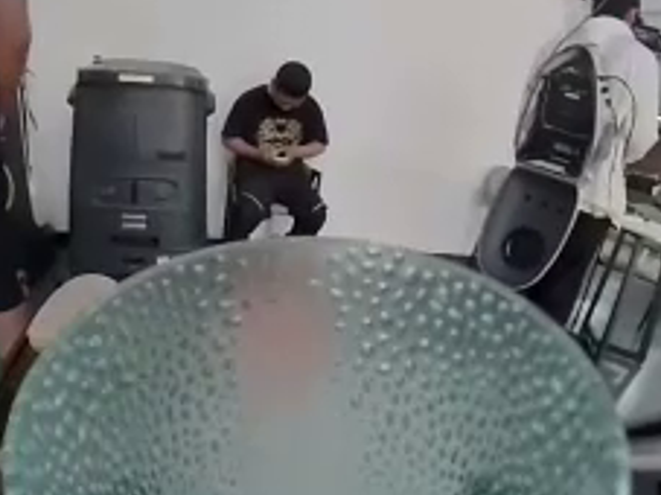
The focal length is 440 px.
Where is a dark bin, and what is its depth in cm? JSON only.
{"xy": [135, 158], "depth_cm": 164.5}
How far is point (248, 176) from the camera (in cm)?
216.0
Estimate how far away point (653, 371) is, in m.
2.02
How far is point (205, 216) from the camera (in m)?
1.98
